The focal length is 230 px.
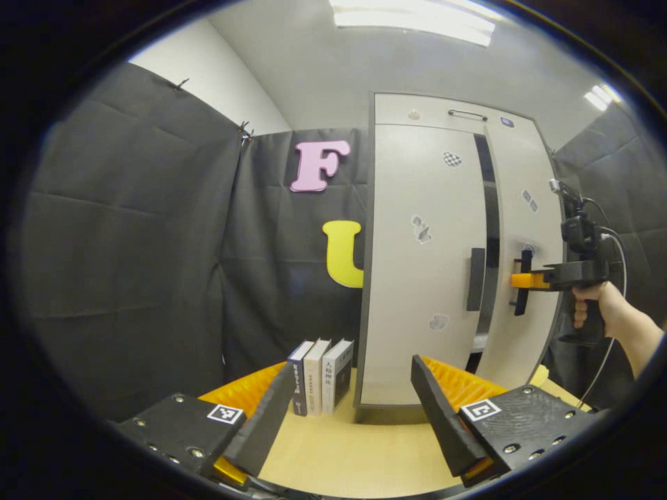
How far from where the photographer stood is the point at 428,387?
95 mm

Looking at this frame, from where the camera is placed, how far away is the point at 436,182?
0.44 meters

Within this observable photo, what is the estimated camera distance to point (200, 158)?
0.84 metres

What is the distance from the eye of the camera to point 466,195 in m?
0.43

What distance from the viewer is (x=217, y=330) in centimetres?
87.3

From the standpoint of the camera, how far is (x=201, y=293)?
32.57 inches

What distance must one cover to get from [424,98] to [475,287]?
23.60 inches

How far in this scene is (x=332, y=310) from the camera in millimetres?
969

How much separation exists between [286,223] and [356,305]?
53.7 centimetres

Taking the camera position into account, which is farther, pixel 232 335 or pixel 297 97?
pixel 297 97

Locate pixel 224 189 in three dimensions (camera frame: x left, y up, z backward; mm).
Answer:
(567, 350, -1009)

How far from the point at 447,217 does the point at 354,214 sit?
56.2cm

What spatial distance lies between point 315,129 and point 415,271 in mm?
1125

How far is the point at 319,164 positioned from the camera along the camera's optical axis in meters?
1.06

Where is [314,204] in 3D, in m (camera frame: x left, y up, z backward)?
(0.092, 0.244, -1.027)

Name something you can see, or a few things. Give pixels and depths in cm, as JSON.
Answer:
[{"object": "shoe cabinet", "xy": [448, 257], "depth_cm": 43.2}]

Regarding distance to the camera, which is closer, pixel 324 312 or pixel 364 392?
pixel 364 392

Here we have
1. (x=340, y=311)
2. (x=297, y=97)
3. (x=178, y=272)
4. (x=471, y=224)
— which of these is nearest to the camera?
(x=471, y=224)
